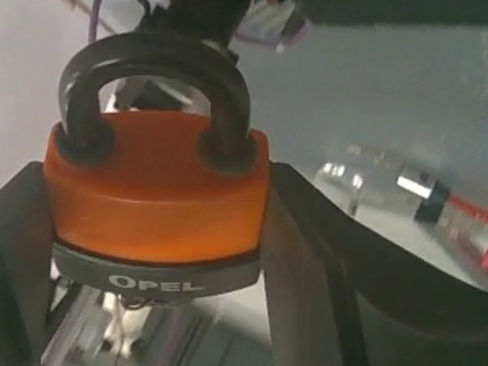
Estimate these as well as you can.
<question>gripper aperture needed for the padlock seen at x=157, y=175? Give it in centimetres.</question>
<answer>about 4.3 cm</answer>
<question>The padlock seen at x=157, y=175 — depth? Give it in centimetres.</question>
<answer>about 13.3 cm</answer>
